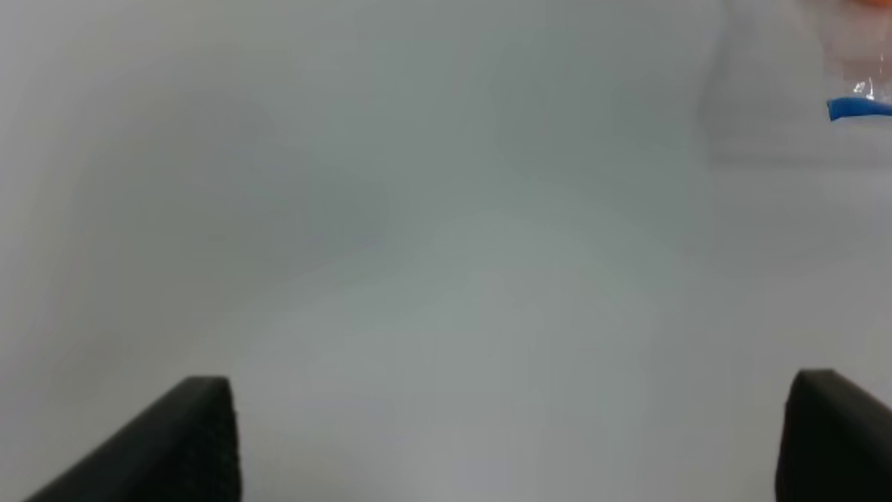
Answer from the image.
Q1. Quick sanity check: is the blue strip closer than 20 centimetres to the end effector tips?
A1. No.

